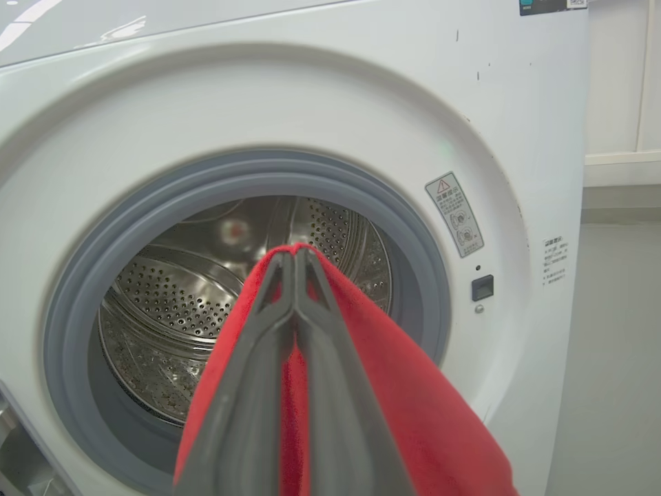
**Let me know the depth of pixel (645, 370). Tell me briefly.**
778 millimetres.

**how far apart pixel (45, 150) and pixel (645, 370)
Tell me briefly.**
Best guess: 1097 millimetres.

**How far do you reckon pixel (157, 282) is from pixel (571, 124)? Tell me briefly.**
649 millimetres

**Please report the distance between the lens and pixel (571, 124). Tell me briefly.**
Around 285 millimetres.

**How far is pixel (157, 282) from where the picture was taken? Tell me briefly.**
Approximately 624 millimetres.

